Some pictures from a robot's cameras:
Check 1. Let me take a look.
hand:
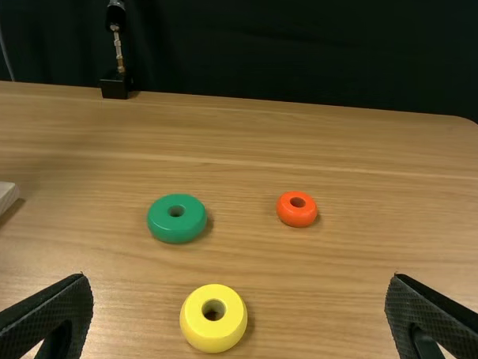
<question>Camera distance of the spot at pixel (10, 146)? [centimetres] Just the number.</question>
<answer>41.1</answer>
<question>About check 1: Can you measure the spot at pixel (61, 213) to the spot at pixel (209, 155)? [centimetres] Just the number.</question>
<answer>19.4</answer>
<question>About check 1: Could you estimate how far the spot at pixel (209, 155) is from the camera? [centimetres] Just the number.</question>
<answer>42.7</answer>
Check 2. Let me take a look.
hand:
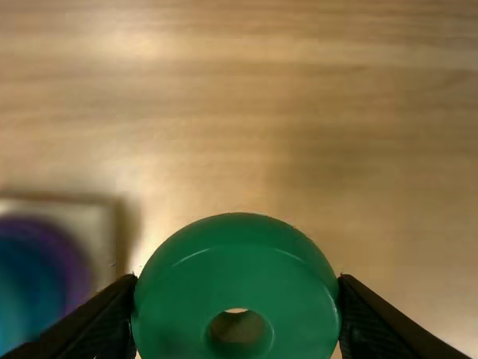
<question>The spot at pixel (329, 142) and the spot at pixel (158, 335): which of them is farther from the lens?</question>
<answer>spot at pixel (329, 142)</answer>
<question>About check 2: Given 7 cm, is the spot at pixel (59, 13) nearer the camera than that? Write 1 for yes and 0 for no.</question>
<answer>0</answer>
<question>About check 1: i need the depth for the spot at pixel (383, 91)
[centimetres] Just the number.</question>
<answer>69.4</answer>
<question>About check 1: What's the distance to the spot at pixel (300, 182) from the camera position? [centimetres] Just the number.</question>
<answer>39.2</answer>
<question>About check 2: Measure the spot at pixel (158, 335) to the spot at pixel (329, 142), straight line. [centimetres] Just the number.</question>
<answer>13.5</answer>
